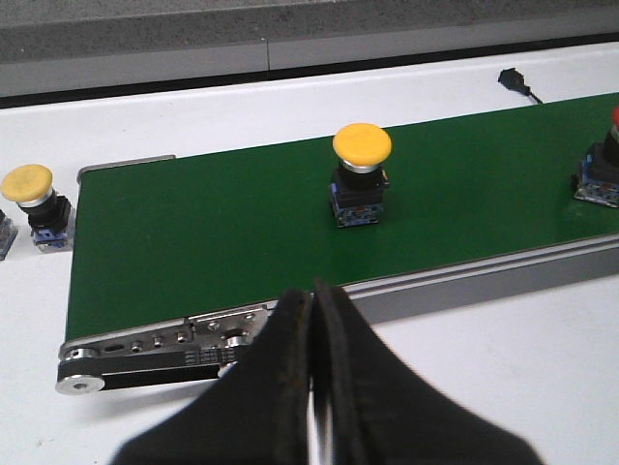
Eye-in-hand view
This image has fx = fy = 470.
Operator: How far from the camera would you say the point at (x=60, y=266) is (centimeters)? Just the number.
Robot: 41.4
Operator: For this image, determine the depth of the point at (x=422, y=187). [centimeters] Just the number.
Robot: 38.2
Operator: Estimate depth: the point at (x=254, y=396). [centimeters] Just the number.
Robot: 7.0
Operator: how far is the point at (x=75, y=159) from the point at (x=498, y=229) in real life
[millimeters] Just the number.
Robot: 411
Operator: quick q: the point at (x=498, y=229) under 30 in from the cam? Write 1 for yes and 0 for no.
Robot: 1
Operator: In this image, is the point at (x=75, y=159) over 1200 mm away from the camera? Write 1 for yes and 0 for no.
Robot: 0
